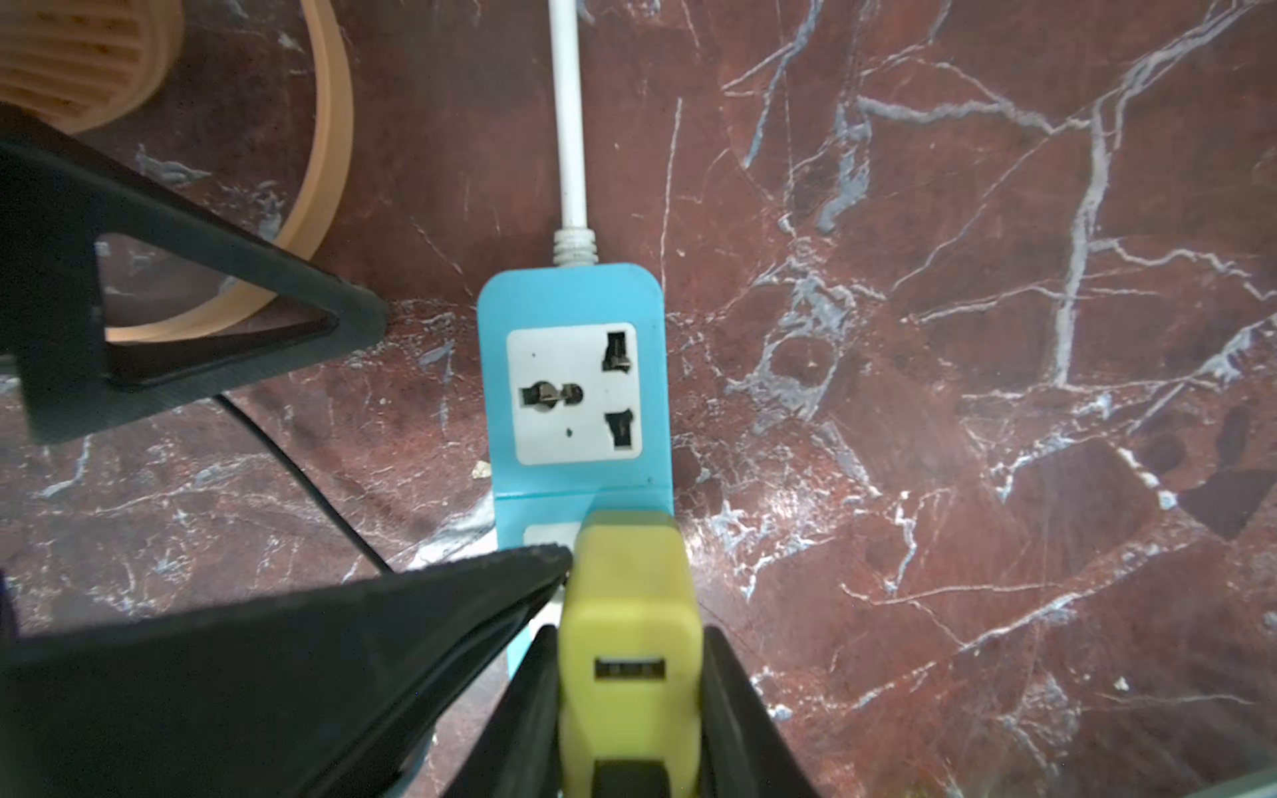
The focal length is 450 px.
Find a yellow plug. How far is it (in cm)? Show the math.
Position in the image: (632, 636)
Opposite edges: (558, 655), (702, 655)
Span in pixels = 702 - 558 = 144 px
True span ~ 2.6 cm
Distance = focal length * true span / span in pixels = 450 * 2.6 / 144 = 8.1 cm
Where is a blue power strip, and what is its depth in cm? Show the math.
Position in the image: (552, 494)
Opposite edges: (486, 411), (667, 395)
Span in pixels = sqrt((667 - 486)**2 + (411 - 395)**2) = 182 px
True span ~ 4.8 cm
Distance = focal length * true span / span in pixels = 450 * 4.8 / 182 = 11.9 cm
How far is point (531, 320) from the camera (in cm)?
11.7
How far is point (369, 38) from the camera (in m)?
0.14
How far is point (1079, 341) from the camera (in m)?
0.15
